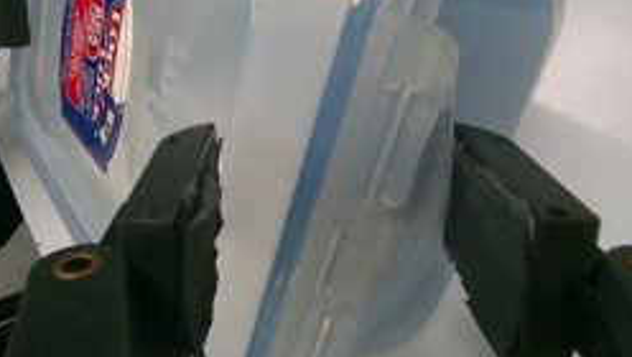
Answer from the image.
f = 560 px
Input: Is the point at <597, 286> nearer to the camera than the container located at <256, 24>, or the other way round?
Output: the point at <597, 286>
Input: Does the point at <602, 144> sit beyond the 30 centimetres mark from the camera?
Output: no
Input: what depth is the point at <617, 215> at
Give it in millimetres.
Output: 147 millimetres
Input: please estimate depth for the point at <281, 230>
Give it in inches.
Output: 3.3 inches
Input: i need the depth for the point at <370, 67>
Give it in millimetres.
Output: 75 millimetres
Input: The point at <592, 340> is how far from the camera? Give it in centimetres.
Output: 7.2 centimetres
